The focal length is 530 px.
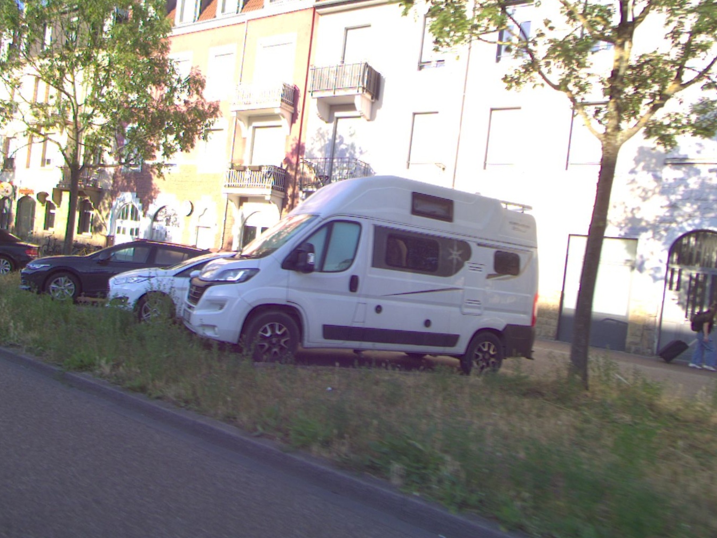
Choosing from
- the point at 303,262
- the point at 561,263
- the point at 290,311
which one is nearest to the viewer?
the point at 303,262

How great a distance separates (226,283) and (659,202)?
1271cm

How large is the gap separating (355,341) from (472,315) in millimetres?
1968

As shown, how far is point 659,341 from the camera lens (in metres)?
14.5

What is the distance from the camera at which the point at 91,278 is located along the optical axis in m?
10.4

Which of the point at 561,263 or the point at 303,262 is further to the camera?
the point at 561,263

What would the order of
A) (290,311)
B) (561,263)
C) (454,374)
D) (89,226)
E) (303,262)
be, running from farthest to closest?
1. (89,226)
2. (561,263)
3. (454,374)
4. (290,311)
5. (303,262)

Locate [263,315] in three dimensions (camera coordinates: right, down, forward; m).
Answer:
(-1.19, 0.56, 6.49)

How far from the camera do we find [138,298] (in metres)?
8.69

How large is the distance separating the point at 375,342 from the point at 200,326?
2.34 metres

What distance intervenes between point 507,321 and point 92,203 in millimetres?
24672

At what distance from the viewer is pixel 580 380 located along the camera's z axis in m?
6.67

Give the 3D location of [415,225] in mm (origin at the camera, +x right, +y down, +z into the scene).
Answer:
(812, -601, 7614)

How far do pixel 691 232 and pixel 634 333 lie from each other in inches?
115

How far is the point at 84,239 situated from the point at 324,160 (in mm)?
15380

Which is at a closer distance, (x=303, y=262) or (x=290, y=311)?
(x=303, y=262)

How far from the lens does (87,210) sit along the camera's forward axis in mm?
28177

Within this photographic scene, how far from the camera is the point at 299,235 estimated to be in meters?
6.84

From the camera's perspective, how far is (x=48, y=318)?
7.73 meters

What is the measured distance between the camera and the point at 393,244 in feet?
24.2

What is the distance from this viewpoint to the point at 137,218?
2759cm

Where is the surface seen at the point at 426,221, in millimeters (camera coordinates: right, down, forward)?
(972, -659, 7676)

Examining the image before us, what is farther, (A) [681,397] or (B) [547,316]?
(B) [547,316]
